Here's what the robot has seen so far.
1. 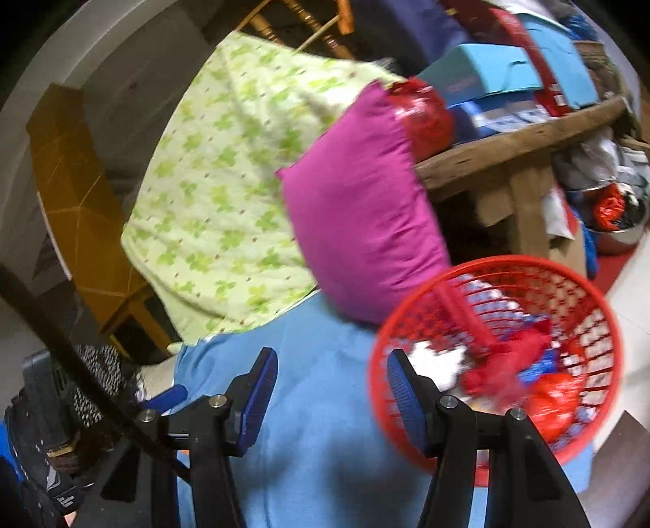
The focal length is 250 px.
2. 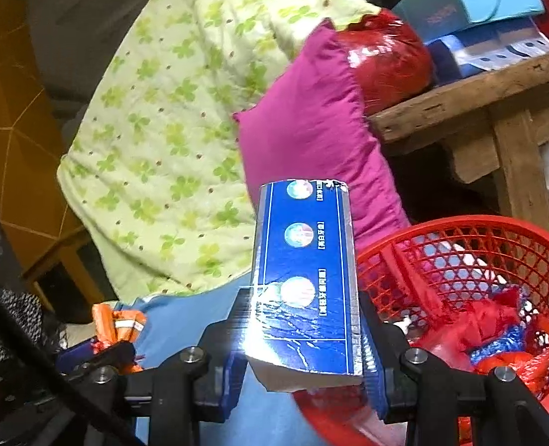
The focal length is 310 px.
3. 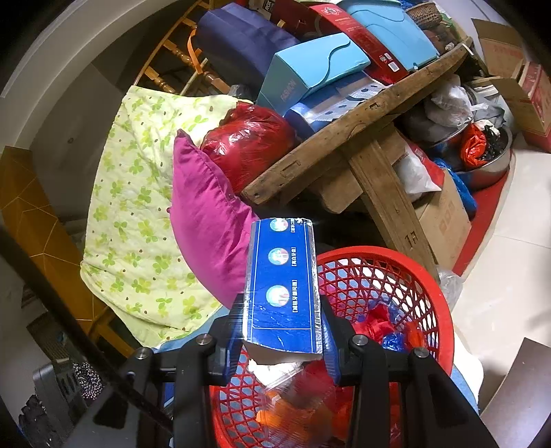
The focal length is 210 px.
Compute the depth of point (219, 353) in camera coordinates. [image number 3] 7.5 centimeters
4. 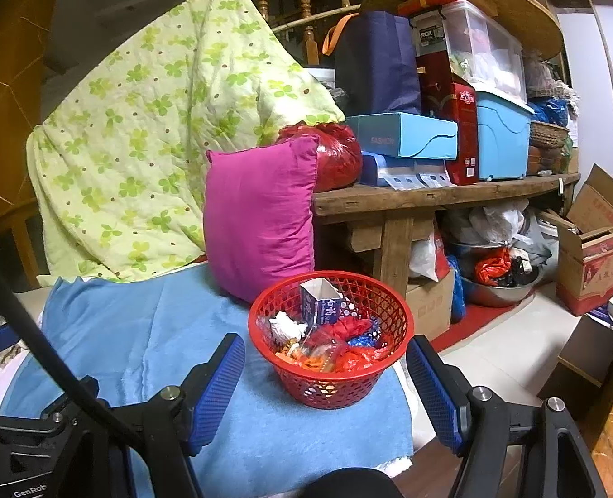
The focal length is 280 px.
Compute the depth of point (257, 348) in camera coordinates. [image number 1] 72.1 centimeters
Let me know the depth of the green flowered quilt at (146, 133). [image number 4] 100.8 centimeters
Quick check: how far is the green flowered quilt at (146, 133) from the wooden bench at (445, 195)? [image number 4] 119.1 centimeters
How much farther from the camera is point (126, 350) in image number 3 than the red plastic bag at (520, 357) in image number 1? 74.6 centimeters
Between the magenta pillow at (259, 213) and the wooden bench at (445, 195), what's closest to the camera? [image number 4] the magenta pillow
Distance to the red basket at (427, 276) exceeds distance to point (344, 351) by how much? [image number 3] 5.6 centimeters
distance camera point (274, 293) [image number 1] 98.1 centimeters
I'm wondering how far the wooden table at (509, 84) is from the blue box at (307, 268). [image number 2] 44.4 centimeters
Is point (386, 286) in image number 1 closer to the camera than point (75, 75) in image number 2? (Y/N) Y
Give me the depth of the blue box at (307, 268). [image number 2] 11.0 centimeters
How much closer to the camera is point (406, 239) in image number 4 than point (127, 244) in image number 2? 39.3 centimeters
